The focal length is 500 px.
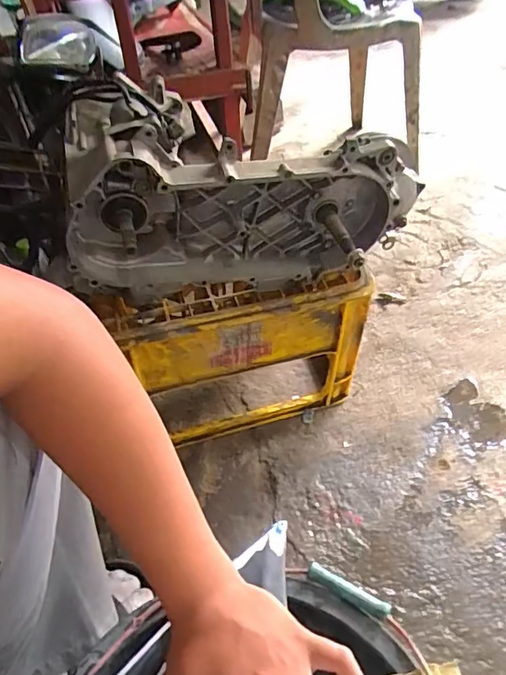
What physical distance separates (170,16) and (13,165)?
3.917ft

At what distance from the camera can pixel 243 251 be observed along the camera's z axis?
691 mm

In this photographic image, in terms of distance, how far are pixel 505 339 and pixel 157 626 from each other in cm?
86.8

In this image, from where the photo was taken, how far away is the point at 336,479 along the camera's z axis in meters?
0.801

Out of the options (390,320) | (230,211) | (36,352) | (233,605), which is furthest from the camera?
(390,320)

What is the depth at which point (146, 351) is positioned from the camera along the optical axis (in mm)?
675

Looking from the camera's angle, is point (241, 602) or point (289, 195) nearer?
point (241, 602)

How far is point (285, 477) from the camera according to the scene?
2.629ft

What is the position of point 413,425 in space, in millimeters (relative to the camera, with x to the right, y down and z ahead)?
(282, 155, 873)

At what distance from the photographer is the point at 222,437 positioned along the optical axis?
0.845 meters

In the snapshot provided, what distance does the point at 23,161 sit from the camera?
0.577 metres

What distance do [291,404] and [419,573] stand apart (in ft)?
1.041

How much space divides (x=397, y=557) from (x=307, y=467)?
7.22 inches

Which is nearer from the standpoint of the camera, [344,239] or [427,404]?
[344,239]

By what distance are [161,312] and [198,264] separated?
0.281ft

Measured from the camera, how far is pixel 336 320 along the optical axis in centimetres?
73.6

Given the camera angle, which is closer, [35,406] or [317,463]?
[35,406]

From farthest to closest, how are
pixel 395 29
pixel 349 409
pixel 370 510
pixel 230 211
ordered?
pixel 395 29 > pixel 349 409 > pixel 370 510 > pixel 230 211

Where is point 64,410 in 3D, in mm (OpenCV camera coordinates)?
(-121, 47, 317)

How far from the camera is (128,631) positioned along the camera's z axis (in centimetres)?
42.2

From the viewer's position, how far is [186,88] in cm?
113.0

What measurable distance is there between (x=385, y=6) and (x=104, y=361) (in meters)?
1.333

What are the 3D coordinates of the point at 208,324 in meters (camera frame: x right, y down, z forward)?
(-0.060, -0.018, 0.667)
